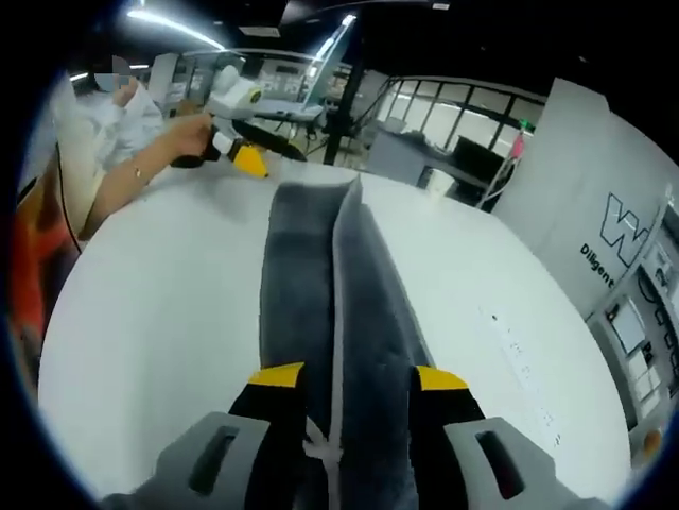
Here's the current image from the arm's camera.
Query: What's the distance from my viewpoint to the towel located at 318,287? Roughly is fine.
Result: It's 22 centimeters away.
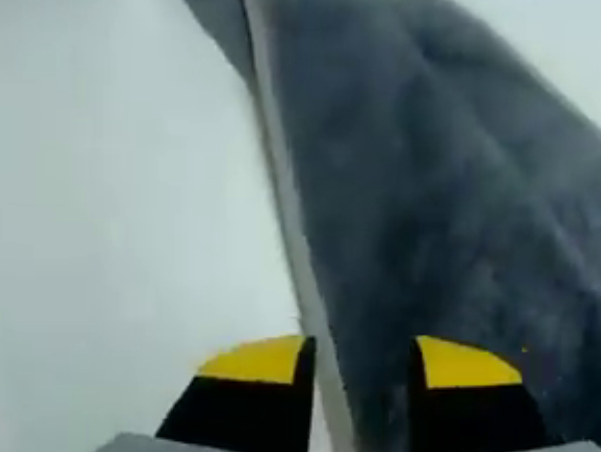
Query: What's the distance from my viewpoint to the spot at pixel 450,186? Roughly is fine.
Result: It's 20 centimeters away.
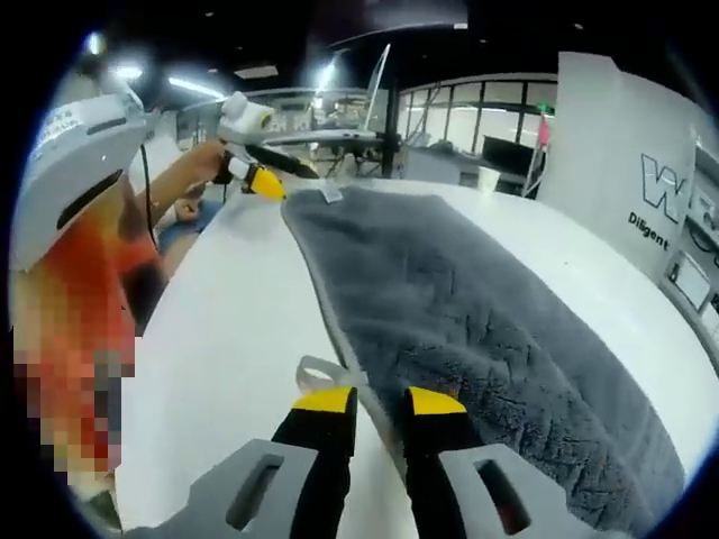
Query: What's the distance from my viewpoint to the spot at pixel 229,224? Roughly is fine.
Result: It's 32 centimeters away.
